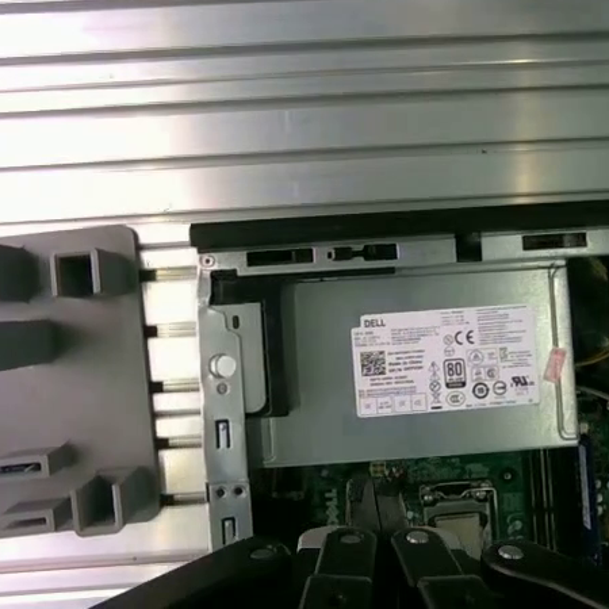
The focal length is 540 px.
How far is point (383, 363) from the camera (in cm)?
22.4
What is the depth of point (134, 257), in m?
0.376
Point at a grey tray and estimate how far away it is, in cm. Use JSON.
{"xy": [38, 412], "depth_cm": 36.9}
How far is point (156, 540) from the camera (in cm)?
37.3
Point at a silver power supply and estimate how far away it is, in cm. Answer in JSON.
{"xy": [424, 366], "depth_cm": 22.5}
